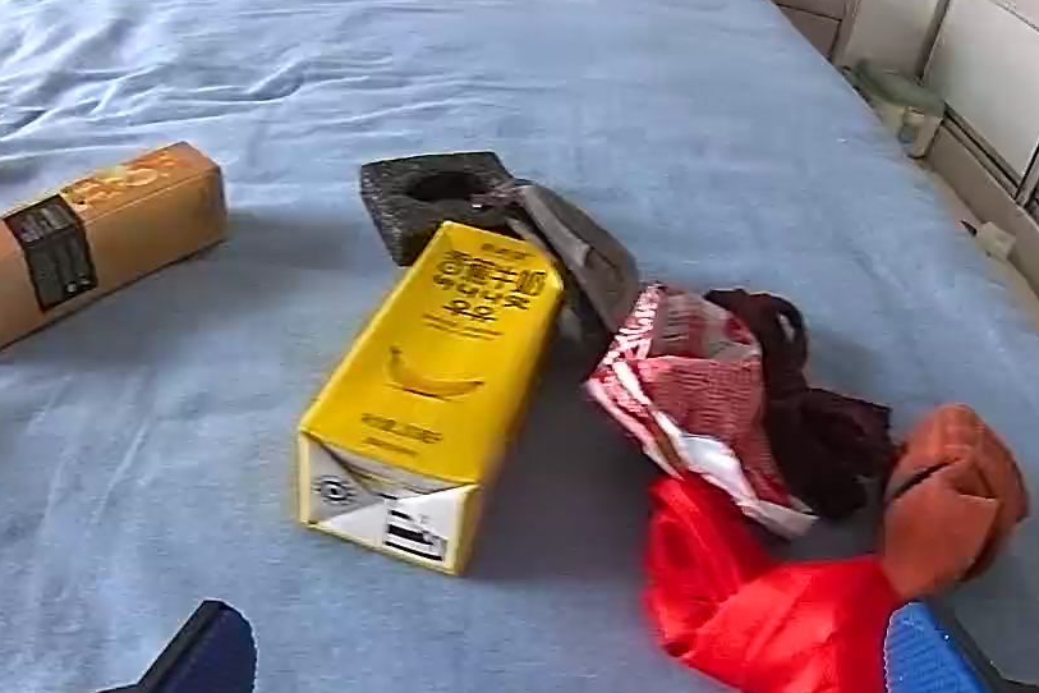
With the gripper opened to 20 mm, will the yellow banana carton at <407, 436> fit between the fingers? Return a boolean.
false
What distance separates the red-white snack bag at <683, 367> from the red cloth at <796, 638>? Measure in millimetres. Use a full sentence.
Measured point to point, the red-white snack bag at <683, 367> and the red cloth at <796, 638> are 81 mm apart.
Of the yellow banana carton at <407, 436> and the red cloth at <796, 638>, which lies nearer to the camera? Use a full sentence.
Of the yellow banana carton at <407, 436> and the red cloth at <796, 638>, the shallower in depth is the red cloth.
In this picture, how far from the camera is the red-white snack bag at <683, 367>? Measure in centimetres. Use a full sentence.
Seen from the camera, the red-white snack bag at <683, 367> lies at a depth of 21.4 cm.
